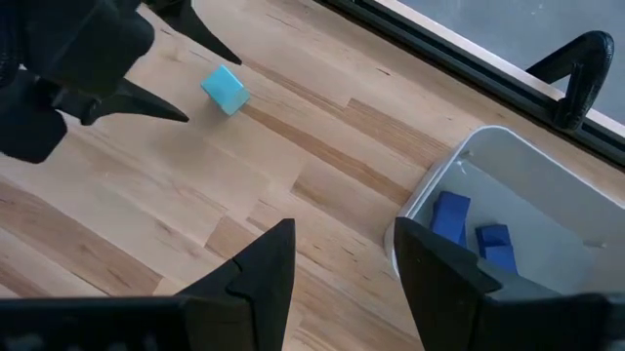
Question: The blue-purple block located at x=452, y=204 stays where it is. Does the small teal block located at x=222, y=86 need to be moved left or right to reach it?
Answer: right

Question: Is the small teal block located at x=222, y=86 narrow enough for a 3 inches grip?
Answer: Yes

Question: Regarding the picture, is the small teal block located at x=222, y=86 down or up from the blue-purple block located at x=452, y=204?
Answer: up

